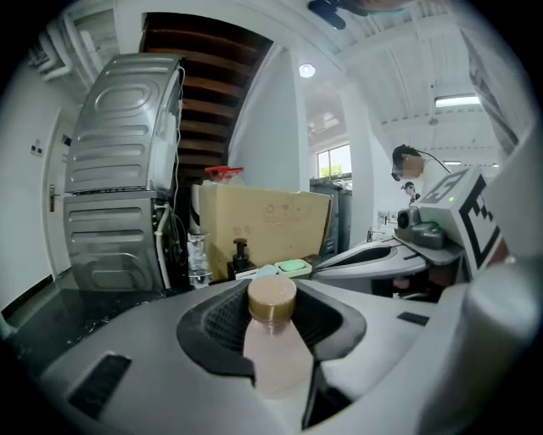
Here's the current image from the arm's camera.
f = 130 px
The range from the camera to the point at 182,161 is 1597 mm.
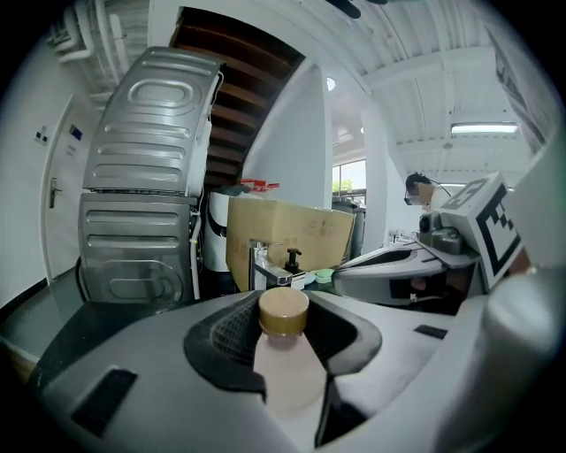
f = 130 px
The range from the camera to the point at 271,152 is 1521 mm.
